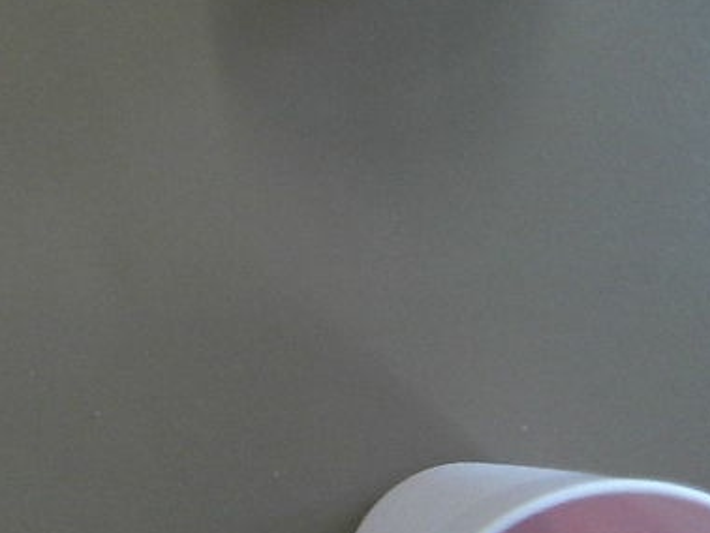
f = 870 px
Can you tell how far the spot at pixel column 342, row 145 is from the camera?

21.2 centimeters

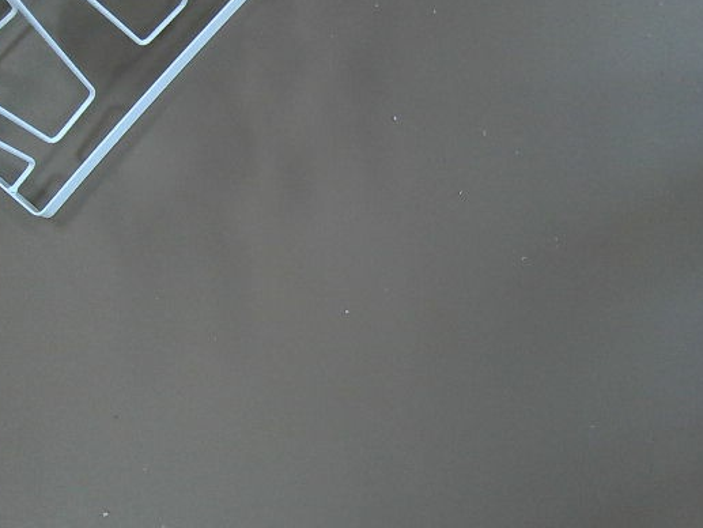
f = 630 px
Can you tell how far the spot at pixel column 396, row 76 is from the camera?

42.3 centimeters

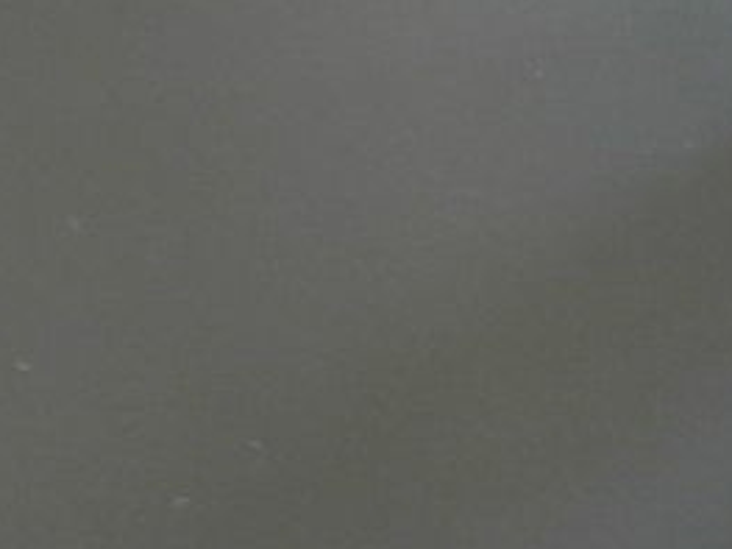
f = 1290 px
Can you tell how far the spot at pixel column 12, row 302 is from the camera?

35.8 centimeters

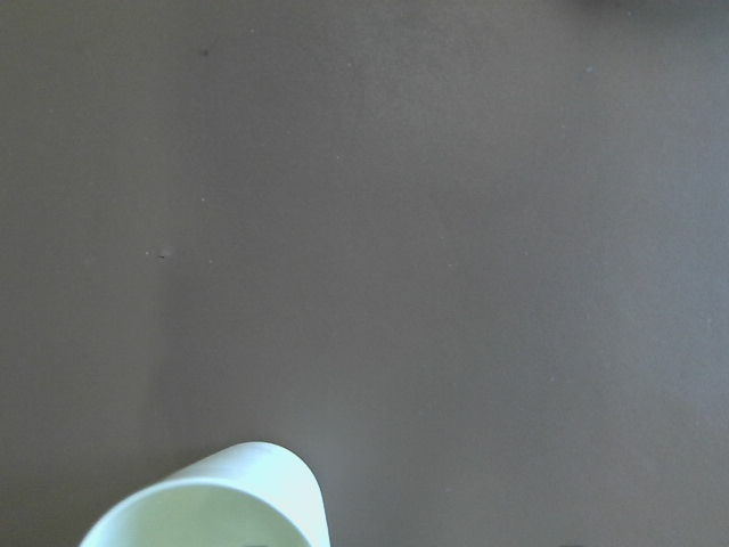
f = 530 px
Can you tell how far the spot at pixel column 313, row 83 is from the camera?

24.1 centimeters

